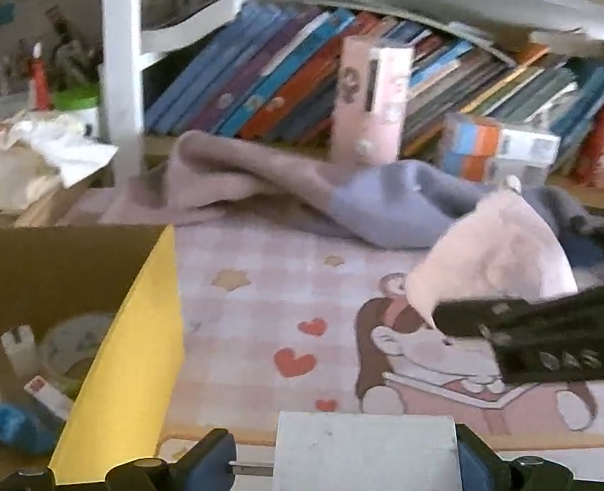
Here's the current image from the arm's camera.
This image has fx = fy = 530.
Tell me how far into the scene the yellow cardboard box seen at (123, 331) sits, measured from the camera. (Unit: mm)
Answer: 266 millimeters
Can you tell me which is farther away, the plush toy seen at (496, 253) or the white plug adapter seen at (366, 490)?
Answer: the plush toy
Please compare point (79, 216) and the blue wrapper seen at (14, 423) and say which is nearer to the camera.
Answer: the blue wrapper seen at (14, 423)
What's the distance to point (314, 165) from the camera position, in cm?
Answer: 57.7 centimeters
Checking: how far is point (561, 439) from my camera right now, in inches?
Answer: 13.7 inches
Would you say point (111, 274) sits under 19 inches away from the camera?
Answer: yes
